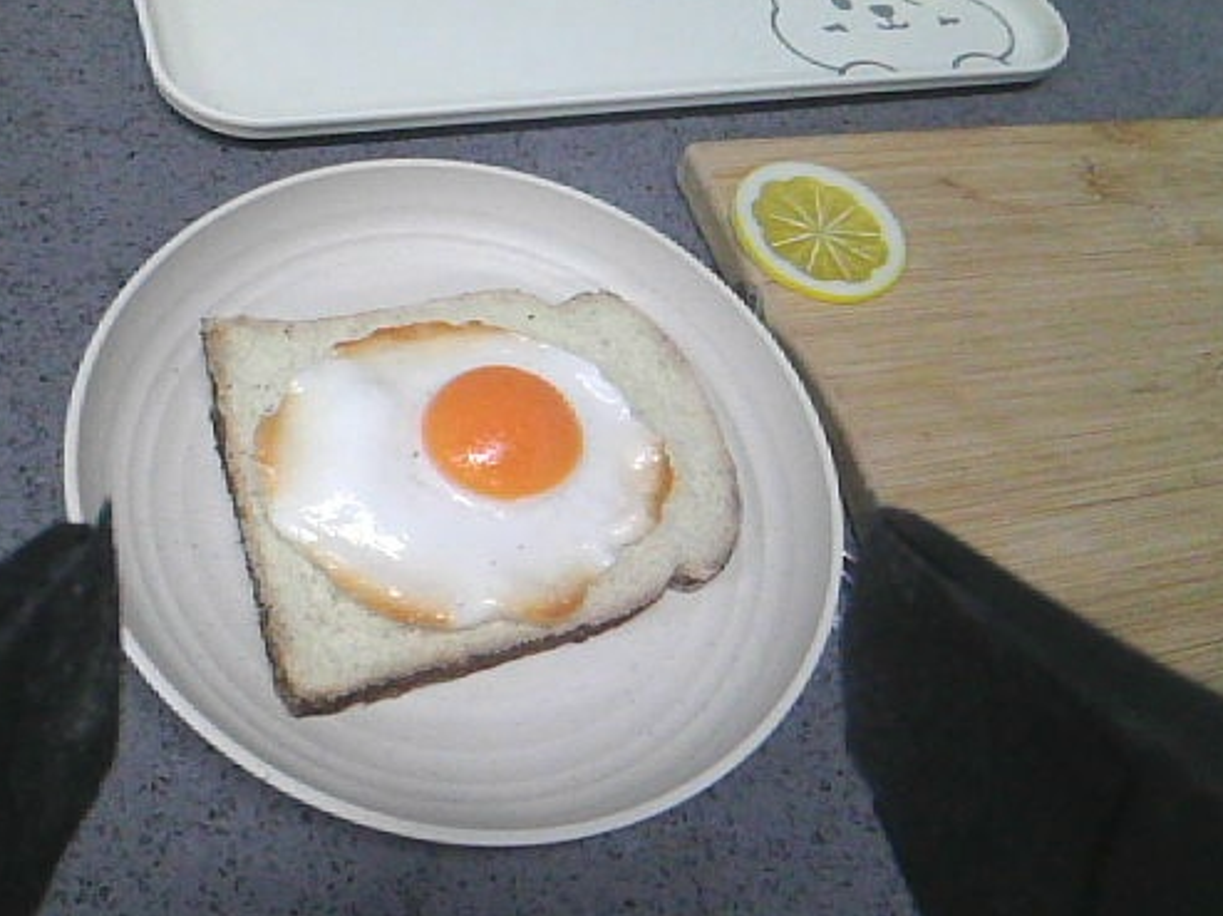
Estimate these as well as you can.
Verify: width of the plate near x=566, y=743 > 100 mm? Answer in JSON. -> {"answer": true}
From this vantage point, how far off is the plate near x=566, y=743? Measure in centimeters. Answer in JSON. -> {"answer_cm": 29.3}
